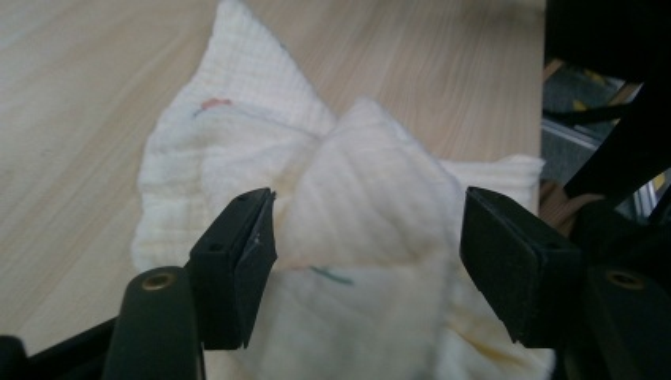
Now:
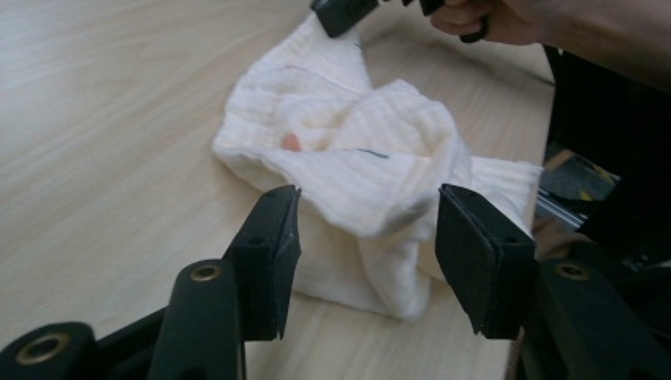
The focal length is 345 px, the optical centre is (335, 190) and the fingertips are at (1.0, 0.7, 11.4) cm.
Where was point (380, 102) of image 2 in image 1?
[344, 144]
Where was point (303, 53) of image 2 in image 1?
[219, 79]
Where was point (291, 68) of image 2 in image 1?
[210, 107]
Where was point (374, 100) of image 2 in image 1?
[335, 141]
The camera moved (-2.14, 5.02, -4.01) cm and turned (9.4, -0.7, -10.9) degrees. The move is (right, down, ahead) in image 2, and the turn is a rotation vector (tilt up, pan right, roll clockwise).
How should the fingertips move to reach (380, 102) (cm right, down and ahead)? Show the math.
Same point in image 1: (344, 144)
Lens distortion: small
Corrected for the turn = (344, 144) rotated by (-9.4, 0.7, 10.9) degrees = (351, 203)
Shift in y = 203 - 102 = 101 px
Pixels from centre = 203 - 190 = 13 px
Depth = (focal length * move down - pixels from centre * move ahead) / shift = (345 * 5.02 - 13 * (-4.01)) / 101 = (1731.9 - (-52.13)) / 101 = 1784.03 / 101 = 17.7 cm
Right of the camera = (x - centre x) * depth / focal length = (380 - 335) * 17.7 / 345 = 2.3 cm
Down from the camera = (y - centre y) * depth / focal length = (102 - 190) * 17.7 / 345 = -4.5 cm
From the fingertips = (right, down, depth) - fingertips = (2.3, -4.5, 17.7) - (1.0, 0.7, 11.4) = (1.3, -5.2, 6.3) cm
If I closed now, would that point be between the fingertips? no
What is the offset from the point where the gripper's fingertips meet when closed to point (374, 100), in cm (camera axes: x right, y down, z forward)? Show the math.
Same point in image 1: (335, 141)
Lens distortion: small
Corrected for the turn = (335, 141) rotated by (-9.4, 0.7, 10.9) degrees = (343, 199)
Shift in y = 199 - 100 = 99 px
Pixels from centre = 199 - 190 = 9 px
Depth = (focal length * move down - pixels from centre * move ahead) / shift = (345 * 5.02 - 9 * (-4.01)) / 99 = (1731.9 - (-36.09)) / 99 = 1767.99 / 99 = 17.9 cm
Right of the camera = (x - centre x) * depth / focal length = (374 - 335) * 17.9 / 345 = 2.0 cm
Down from the camera = (y - centre y) * depth / focal length = (100 - 190) * 17.9 / 345 = -4.7 cm
From the fingertips = (right, down, depth) - fingertips = (2.0, -4.7, 17.9) - (1.0, 0.7, 11.4) = (1.0, -5.4, 6.5) cm
If I closed now, would that point be between the fingertips? no
